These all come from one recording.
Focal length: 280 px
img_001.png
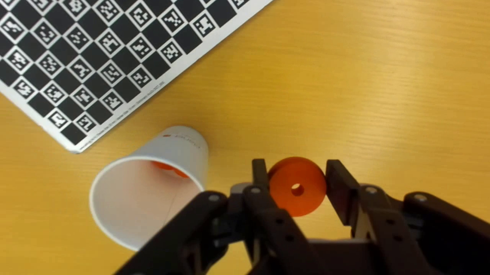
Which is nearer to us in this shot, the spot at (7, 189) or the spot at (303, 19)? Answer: Of the spot at (7, 189) and the spot at (303, 19), the lower depth value goes to the spot at (303, 19).
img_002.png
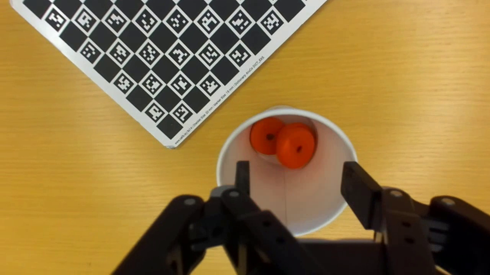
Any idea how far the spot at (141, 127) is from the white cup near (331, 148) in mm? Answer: As the crow flies, the spot at (141, 127) to the white cup near (331, 148) is 194 mm.
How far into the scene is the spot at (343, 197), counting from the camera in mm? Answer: The camera depth at the spot at (343, 197) is 184 mm.
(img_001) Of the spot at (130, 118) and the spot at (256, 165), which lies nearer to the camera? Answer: Between the spot at (130, 118) and the spot at (256, 165), the one closer to the camera is the spot at (256, 165).
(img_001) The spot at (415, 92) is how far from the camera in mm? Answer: Relative to the camera, the spot at (415, 92) sits at a depth of 284 mm.
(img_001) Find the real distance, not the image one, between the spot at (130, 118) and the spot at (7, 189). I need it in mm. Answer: The distance separating the spot at (130, 118) and the spot at (7, 189) is roughly 186 mm.
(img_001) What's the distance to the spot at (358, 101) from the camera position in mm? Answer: The camera depth at the spot at (358, 101) is 288 mm.
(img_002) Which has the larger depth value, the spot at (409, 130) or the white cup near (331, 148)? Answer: Of the spot at (409, 130) and the white cup near (331, 148), the camera is farther from the spot at (409, 130).
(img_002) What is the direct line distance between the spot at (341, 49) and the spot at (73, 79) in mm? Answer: From the spot at (341, 49) to the spot at (73, 79) it is 267 mm.
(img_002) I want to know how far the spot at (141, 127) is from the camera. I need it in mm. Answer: The spot at (141, 127) has a depth from the camera of 297 mm.
